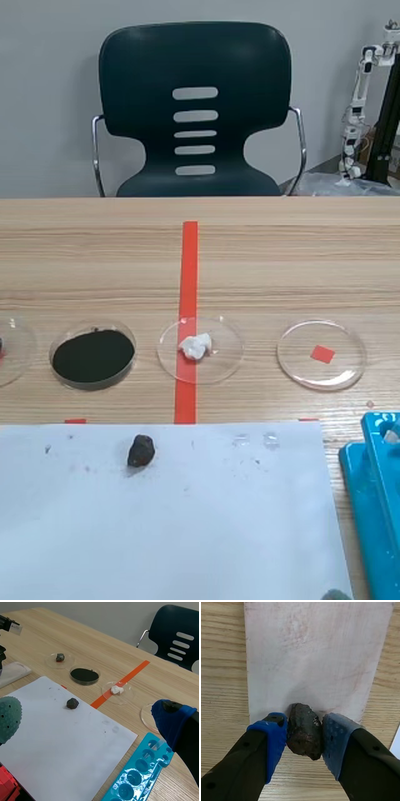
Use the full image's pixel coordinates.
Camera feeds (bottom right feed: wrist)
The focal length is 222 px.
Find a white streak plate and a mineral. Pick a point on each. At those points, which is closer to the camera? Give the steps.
White streak plate: pixel (317, 648), depth: about 10.0 cm
Mineral: pixel (303, 728), depth: about 12.3 cm
Comparison: 10.0 < 12.3
Closer: white streak plate
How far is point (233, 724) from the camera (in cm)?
13.5
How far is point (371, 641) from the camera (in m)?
0.098
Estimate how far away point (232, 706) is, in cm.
12.9
